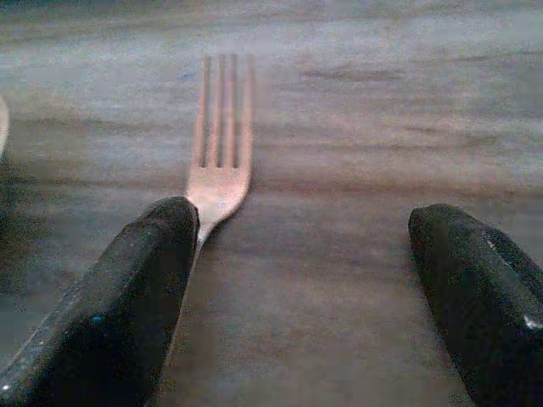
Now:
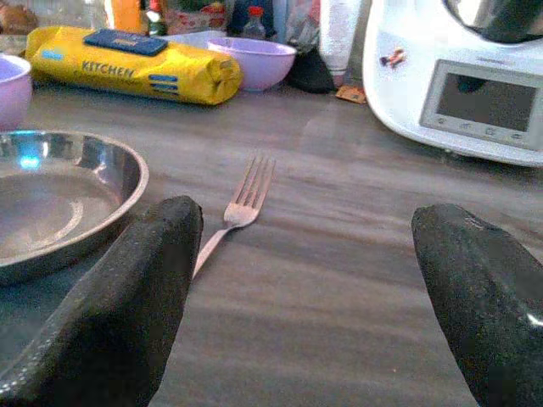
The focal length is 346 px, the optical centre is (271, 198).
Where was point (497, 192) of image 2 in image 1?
out of view
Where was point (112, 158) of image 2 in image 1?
out of view
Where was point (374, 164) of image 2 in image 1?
[458, 11]
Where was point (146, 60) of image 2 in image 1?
out of view
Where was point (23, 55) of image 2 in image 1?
out of view
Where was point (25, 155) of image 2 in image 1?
out of view
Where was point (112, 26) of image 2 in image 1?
out of view
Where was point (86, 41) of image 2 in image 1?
out of view
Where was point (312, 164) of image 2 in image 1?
[344, 38]
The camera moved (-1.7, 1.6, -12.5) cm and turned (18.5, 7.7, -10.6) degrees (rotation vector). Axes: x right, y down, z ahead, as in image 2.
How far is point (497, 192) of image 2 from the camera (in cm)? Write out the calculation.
In image 1: out of view, so can't triangulate
Depth: about 32.7 cm
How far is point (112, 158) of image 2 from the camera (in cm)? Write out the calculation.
In image 1: out of view, so can't triangulate
Depth: about 24.3 cm
